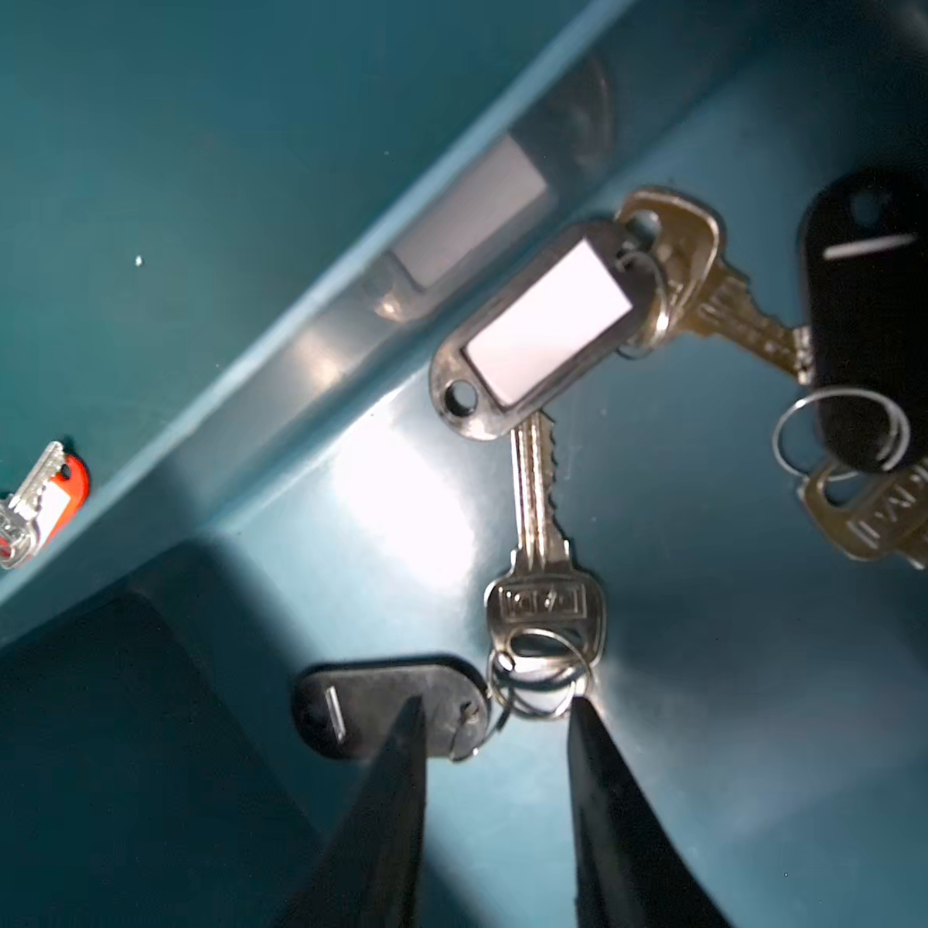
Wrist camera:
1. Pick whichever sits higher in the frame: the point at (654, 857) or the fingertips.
the fingertips
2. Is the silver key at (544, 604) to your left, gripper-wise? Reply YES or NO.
NO
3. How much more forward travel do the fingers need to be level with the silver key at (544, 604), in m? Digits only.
0.021
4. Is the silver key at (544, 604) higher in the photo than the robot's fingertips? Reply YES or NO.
YES
